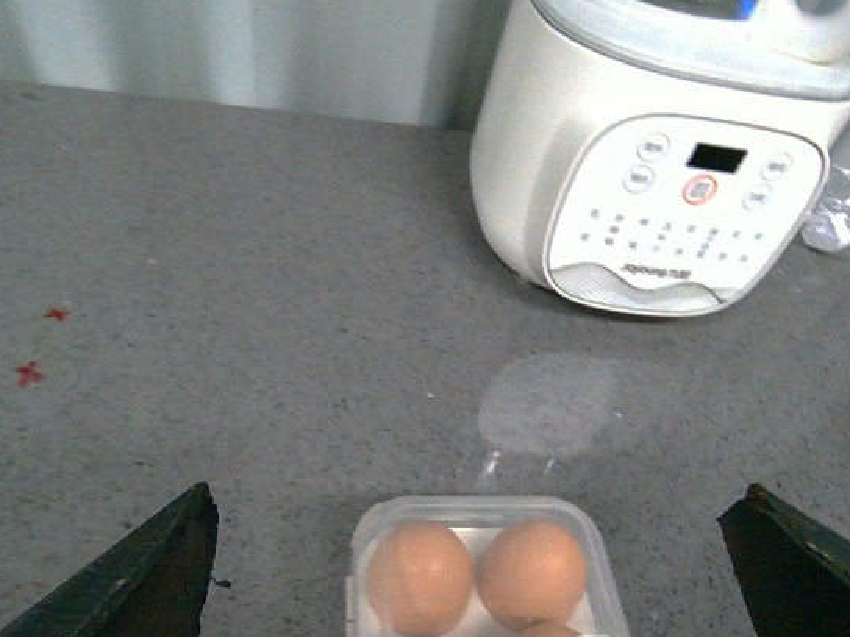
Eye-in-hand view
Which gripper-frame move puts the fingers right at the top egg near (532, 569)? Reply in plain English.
3.6 cm to the right, 11.4 cm down and 9.2 cm forward to reach the top egg near (532, 569).
